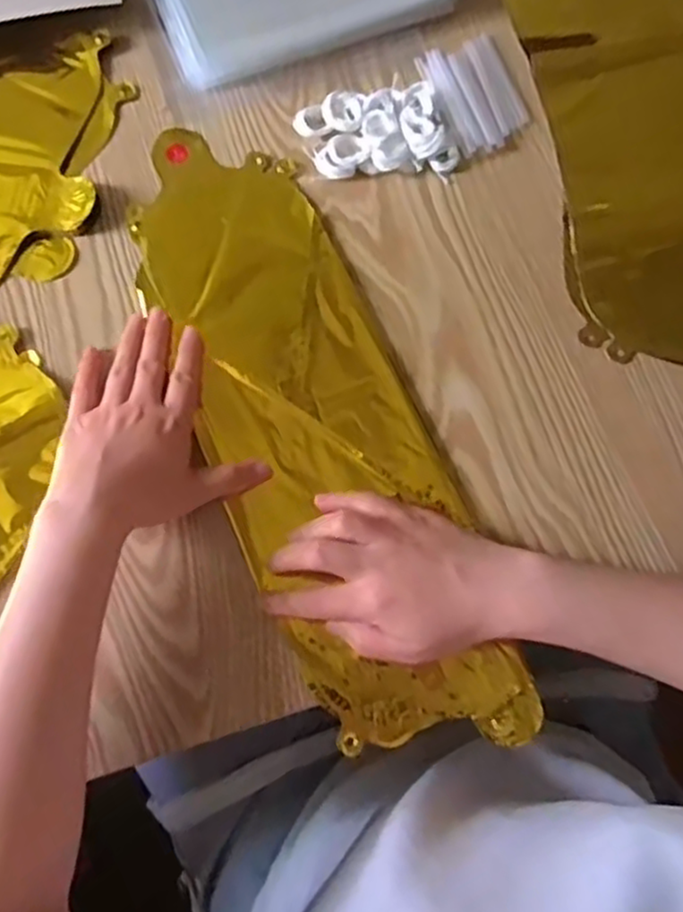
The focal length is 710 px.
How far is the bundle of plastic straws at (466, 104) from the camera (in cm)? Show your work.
Edge pixels: (436, 49), (489, 152)
True size: about 8.3 cm
Size in pixels = sqrt((489 - 436)^2 + (152 - 49)^2) = 116 px
Distance from the camera = focal length * true size / size in pixels = 710 * 8.3 / 116 = 50.8 cm
